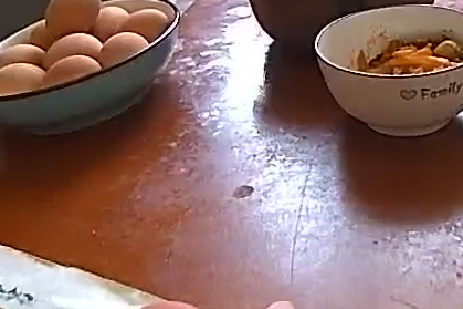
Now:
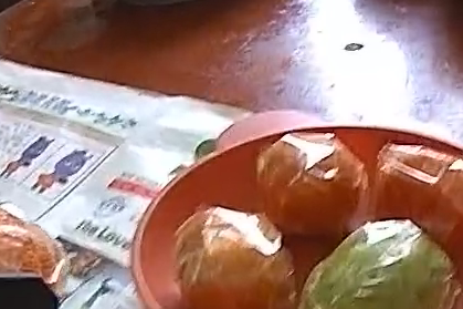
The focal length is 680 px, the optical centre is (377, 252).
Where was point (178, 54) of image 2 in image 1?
[70, 205]
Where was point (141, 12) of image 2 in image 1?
[36, 144]
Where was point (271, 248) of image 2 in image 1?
out of view
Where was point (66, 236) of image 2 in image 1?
out of view
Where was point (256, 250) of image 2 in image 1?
out of view
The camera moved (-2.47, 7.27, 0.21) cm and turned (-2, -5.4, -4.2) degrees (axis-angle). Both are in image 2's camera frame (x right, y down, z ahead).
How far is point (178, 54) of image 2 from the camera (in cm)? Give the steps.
In image 1: (70, 205)
Lens distortion: too large to triangulate
Estimated depth ≈ 42.9 cm
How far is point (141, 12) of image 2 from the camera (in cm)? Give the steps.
In image 1: (36, 144)
Lens distortion: too large to triangulate
Estimated depth ≈ 49.8 cm
